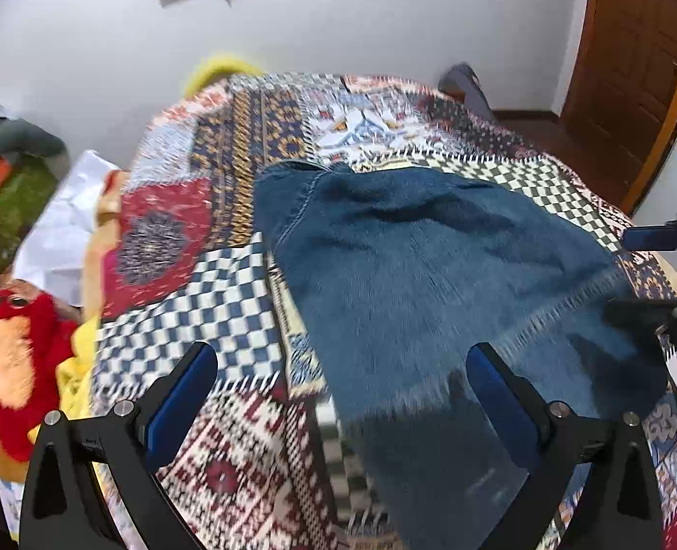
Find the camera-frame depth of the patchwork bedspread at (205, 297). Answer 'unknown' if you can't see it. About 25.7 cm.
